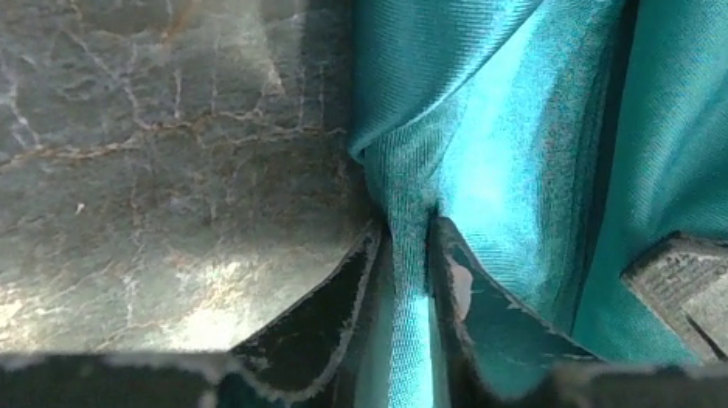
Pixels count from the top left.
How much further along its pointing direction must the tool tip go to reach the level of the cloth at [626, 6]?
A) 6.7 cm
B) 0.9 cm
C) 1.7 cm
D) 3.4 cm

D

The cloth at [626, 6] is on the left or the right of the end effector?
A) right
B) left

A

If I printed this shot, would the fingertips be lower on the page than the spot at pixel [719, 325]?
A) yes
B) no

B

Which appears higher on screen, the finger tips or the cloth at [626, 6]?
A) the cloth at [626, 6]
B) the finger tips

A

